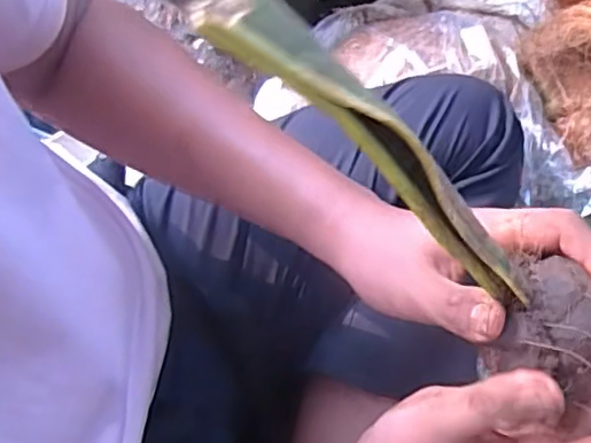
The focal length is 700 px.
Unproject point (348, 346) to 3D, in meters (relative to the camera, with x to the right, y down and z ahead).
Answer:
(0.042, 0.095, 0.532)

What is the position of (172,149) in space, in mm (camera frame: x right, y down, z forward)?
(-66, -40, 406)

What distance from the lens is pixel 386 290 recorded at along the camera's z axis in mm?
335

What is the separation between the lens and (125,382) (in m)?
0.42

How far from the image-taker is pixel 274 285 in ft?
1.74

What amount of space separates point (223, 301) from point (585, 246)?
28.1cm

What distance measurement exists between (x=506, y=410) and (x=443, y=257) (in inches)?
3.11

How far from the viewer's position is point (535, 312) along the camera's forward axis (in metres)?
0.28

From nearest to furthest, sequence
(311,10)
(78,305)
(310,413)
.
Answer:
(78,305), (310,413), (311,10)

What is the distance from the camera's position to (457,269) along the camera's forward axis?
0.33m

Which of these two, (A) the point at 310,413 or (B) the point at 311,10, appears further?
(B) the point at 311,10

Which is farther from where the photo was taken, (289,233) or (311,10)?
(311,10)

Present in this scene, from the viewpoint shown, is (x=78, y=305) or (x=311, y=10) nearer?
(x=78, y=305)

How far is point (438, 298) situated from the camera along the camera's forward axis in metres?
0.31

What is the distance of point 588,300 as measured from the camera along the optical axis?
28.0 cm

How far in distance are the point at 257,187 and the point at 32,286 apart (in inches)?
4.62

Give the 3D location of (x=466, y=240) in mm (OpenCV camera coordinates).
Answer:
(66, 7, 260)

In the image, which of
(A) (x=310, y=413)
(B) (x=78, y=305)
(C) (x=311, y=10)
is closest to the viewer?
(B) (x=78, y=305)

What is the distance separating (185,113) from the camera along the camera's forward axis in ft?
1.33

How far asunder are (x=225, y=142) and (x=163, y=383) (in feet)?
0.58

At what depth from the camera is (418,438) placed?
0.984 ft

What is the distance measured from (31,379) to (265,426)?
0.20 meters

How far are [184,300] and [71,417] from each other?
0.13 meters
